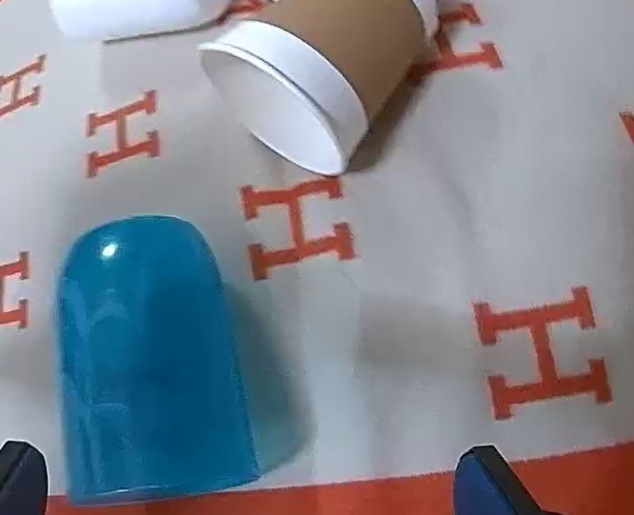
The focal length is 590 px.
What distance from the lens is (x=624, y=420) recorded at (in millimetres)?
193

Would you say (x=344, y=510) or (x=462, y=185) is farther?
(x=462, y=185)

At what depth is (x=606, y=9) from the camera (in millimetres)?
251

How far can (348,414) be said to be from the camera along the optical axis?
224 millimetres

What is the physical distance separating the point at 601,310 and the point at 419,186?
0.092m

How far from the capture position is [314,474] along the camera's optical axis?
0.718 ft

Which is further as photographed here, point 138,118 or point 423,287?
point 138,118

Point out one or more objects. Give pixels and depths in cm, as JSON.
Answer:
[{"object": "brown-sleeved paper cup", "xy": [322, 70], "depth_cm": 21.0}]

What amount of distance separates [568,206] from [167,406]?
176 mm

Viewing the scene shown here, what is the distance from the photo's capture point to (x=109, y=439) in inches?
7.45

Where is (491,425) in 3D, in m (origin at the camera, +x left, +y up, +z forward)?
(-0.067, -0.062, 0.207)

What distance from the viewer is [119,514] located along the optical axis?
23.5 centimetres

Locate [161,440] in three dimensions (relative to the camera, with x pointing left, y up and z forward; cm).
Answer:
(5.3, -6.3, 19.1)

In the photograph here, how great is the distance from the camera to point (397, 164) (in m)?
0.254

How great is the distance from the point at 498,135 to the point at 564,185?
37 mm

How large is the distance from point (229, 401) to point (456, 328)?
9.2cm

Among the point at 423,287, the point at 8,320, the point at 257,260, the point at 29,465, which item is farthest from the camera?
the point at 8,320

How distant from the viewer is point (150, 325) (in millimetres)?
201
